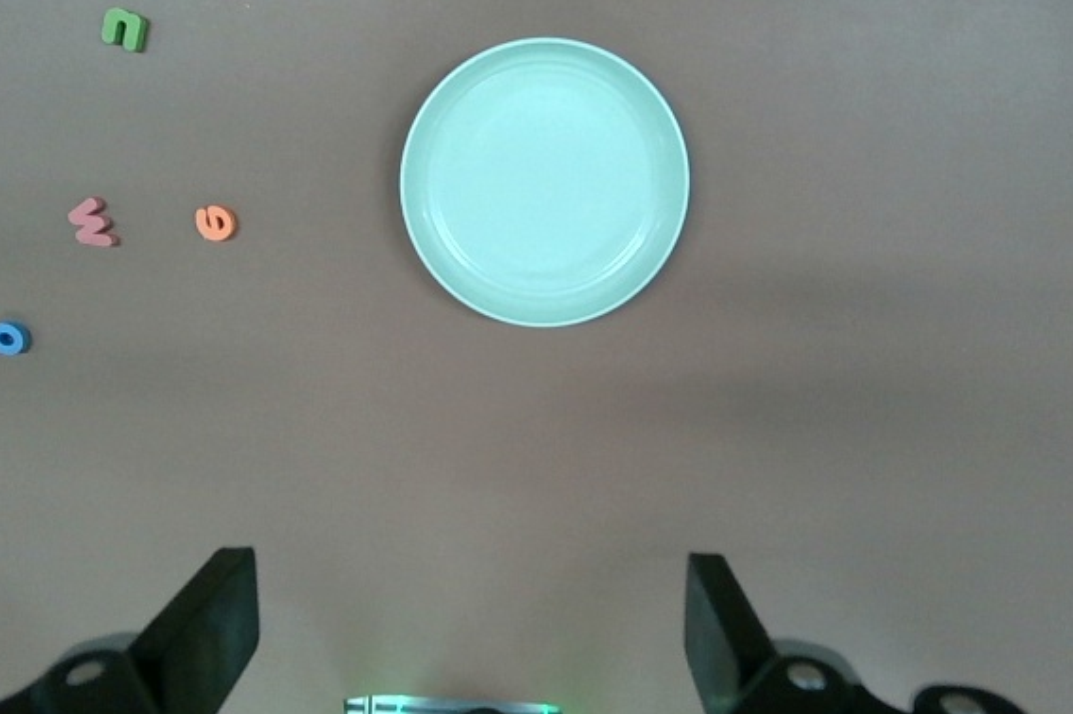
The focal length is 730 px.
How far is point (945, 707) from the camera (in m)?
0.096
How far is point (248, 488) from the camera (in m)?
0.593
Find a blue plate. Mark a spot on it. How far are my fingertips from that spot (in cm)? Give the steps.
Where the fingertips would meet: at (478, 569), depth ≈ 16.4 cm
Blue plate: at (545, 172), depth ≈ 52.1 cm
Ahead = object depth - fingertip depth = 52.1 - 16.4 = 35.7 cm
Right of the fingertips ≈ 2.4 cm
Down from the fingertips ≈ -15.3 cm
Total distance = sqrt(ahead^2 + right^2 + down^2) = sqrt(35.7^2 + 2.4^2 + (-15.3)^2) = 38.9 cm
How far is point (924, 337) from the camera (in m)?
0.563
